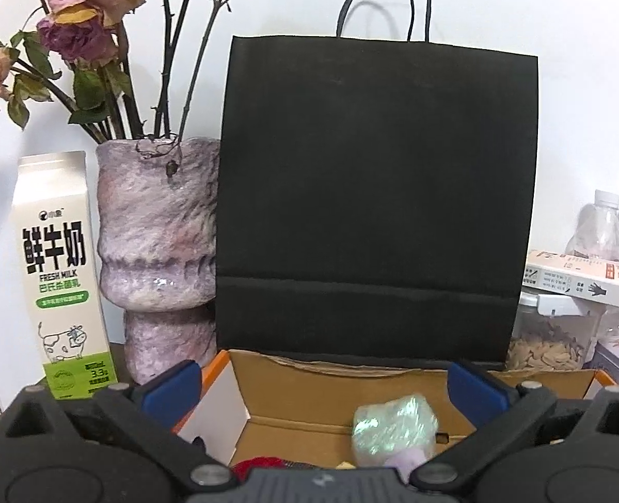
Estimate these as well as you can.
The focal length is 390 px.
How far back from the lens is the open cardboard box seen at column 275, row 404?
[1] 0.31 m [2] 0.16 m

[1]

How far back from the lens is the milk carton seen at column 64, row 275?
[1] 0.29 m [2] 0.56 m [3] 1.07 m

[1]

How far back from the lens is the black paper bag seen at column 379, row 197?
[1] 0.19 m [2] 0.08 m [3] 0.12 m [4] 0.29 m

[4]

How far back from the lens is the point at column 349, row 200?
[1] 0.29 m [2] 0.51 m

[1]

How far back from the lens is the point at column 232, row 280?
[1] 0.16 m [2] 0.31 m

[2]

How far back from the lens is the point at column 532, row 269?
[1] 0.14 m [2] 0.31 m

[2]

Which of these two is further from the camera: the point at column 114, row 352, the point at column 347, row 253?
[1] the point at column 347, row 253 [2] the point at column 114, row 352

[2]

